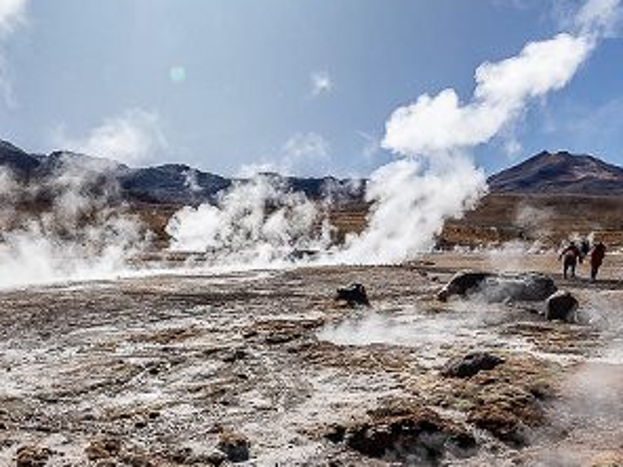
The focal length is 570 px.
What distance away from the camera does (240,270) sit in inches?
1600

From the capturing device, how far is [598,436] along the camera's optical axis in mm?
8784

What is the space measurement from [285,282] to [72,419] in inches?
931

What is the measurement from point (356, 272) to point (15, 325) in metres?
25.2

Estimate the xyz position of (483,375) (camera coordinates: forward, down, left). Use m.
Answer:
(11.24, 2.54, -2.87)

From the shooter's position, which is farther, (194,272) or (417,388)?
(194,272)

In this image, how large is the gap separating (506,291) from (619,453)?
15990mm

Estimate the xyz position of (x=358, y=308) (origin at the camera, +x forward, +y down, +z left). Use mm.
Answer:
(21894, 2745, -1452)

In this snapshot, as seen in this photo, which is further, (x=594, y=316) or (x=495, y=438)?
(x=594, y=316)

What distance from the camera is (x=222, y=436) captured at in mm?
8267

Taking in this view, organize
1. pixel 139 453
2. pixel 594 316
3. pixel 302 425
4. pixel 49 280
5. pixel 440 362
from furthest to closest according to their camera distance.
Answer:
pixel 49 280 → pixel 594 316 → pixel 440 362 → pixel 302 425 → pixel 139 453

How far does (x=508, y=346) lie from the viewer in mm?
15225

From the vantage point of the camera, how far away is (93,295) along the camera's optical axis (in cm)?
2449

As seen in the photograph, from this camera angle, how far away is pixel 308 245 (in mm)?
68866

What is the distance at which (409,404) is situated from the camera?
32.3 ft

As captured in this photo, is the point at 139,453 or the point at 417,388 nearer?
the point at 139,453

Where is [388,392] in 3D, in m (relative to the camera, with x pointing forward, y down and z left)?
(10.76, 2.82, -1.21)

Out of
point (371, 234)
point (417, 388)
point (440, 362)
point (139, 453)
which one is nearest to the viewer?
point (139, 453)

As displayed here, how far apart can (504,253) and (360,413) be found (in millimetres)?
58200

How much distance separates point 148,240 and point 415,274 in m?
48.4

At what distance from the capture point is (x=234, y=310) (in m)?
21.3

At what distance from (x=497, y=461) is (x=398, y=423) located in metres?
1.24

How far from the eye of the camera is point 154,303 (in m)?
22.3
